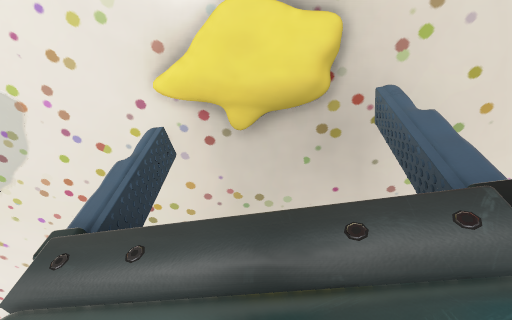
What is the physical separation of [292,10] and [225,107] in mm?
69

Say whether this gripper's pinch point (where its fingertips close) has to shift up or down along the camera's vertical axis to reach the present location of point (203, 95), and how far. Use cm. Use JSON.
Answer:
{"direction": "up", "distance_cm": 2.2}

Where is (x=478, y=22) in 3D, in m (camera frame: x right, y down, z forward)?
(0.131, -0.081, 0.165)

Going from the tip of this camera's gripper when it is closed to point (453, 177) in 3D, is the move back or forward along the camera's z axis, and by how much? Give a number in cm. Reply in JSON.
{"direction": "back", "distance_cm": 7.1}

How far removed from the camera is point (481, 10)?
162mm

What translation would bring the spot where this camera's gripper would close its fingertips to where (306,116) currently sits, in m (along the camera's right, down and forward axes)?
(0.031, -0.013, 0.055)

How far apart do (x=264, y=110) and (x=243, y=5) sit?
0.06 m

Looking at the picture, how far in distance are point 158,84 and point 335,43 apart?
0.11m

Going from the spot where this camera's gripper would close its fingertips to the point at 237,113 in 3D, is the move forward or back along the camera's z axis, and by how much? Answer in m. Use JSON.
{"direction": "forward", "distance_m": 0.033}

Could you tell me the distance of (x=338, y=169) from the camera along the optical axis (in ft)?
0.77

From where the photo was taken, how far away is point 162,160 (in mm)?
148

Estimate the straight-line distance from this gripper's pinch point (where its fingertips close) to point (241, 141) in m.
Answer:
0.07

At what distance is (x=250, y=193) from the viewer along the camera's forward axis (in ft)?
0.83

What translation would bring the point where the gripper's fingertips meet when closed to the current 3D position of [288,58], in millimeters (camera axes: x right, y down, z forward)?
(13, -38, 8)

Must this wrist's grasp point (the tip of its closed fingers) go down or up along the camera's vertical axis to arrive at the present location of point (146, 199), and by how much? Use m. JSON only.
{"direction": "down", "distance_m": 0.037}

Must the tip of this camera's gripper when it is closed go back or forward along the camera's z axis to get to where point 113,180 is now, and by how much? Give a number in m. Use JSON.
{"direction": "back", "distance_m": 0.032}

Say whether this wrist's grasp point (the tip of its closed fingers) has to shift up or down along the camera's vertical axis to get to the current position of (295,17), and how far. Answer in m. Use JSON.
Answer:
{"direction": "up", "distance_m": 0.060}

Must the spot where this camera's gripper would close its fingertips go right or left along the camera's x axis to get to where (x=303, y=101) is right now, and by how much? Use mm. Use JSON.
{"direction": "right", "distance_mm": 25}

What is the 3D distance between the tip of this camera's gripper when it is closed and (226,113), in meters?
0.05

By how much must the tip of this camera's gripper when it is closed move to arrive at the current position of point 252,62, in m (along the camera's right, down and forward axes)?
(-0.008, -0.037, 0.012)
